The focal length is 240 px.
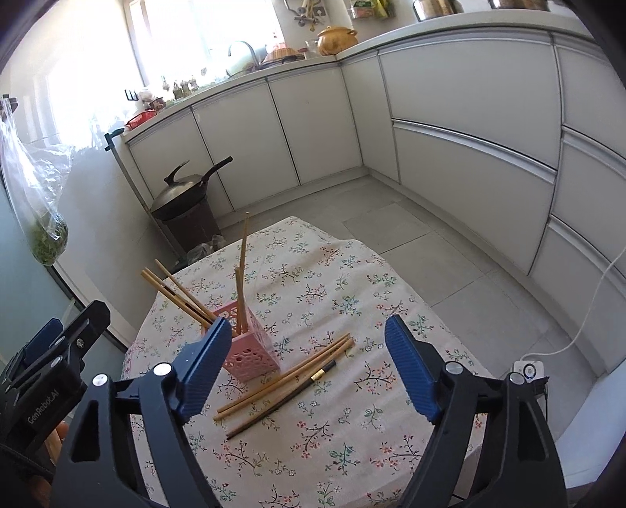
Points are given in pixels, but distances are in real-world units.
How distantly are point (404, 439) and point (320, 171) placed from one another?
52.04 inches

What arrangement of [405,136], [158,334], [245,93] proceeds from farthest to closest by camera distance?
[245,93], [405,136], [158,334]

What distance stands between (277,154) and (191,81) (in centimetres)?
98.7

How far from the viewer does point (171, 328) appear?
45.8 cm

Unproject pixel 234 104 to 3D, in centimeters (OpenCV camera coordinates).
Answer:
(-37.1, -76.4, 97.6)

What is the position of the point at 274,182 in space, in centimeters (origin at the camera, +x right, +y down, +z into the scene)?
(-19.2, -42.4, 128.4)

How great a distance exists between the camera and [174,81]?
118.0 cm

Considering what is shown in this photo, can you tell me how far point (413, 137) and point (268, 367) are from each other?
903 mm

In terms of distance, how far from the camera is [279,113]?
1068mm

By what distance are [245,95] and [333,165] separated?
0.640 m

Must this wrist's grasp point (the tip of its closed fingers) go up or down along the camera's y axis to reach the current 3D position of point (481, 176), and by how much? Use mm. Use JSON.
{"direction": "up", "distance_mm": 278}

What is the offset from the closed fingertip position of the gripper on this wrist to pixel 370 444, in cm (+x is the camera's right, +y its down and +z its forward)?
(7.2, 18.6, 8.9)

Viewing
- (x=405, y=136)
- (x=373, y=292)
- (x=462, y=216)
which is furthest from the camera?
(x=405, y=136)

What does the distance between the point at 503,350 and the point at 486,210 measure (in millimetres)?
414

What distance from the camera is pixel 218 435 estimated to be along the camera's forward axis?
263mm

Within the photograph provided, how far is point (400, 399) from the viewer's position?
0.253 meters

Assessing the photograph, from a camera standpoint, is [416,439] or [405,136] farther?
[405,136]

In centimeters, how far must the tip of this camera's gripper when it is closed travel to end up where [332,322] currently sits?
26.2

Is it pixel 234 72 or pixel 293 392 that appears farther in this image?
pixel 234 72

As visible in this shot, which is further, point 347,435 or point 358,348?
point 358,348

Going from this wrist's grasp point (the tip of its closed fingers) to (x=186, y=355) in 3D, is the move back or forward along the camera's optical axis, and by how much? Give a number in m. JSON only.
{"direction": "back", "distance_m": 0.046}

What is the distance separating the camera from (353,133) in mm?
1225

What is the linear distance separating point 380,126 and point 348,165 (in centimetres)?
39.7

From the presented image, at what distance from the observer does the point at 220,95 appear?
3.048 feet

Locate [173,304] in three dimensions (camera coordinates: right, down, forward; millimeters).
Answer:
(-327, 111, 511)

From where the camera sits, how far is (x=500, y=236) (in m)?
0.557

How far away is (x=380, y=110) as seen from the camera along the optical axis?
896mm
